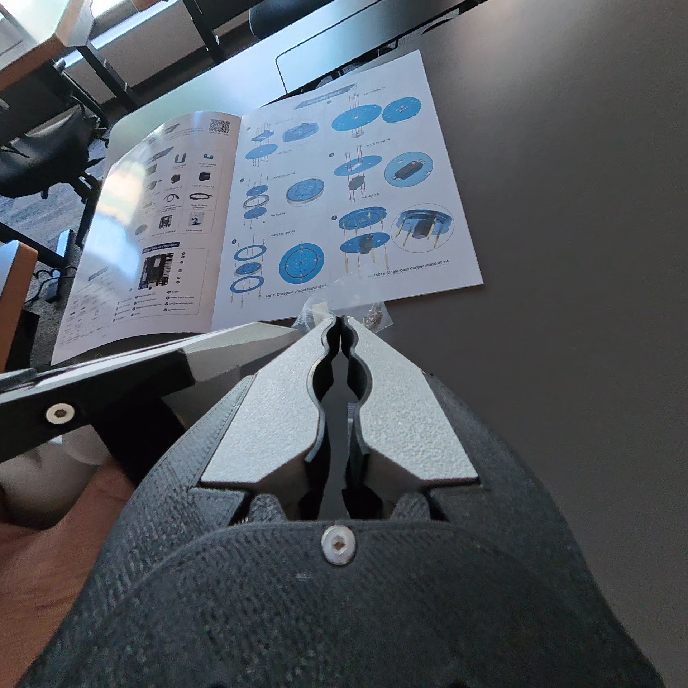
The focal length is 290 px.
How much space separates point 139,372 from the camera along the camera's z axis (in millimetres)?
95

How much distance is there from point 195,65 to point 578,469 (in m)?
3.428

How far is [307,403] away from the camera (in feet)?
0.277

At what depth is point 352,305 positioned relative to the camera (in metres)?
0.155

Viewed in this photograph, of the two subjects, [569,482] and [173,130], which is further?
[173,130]

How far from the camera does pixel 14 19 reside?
1.078 metres

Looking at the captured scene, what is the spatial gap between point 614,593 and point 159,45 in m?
3.530

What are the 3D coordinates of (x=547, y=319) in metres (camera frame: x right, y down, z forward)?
(0.121, -0.014, 0.171)

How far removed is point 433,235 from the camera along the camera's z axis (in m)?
0.214

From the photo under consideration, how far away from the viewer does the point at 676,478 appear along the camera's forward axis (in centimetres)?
13.1

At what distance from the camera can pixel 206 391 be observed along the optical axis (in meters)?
0.125

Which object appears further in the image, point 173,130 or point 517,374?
point 173,130

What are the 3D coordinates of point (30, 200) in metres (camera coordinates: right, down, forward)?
(-2.458, -1.124, 2.267)

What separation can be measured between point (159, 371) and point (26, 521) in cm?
7.4

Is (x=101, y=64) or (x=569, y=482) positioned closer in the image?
(x=569, y=482)

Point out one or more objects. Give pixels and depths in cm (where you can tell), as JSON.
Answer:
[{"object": "table", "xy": [558, 261], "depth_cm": 18.2}, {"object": "booklet", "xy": [297, 209], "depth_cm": 26.3}, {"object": "plastic bag", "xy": [347, 311]}]

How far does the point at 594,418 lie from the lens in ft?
0.484

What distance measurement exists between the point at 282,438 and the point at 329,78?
1.400 ft
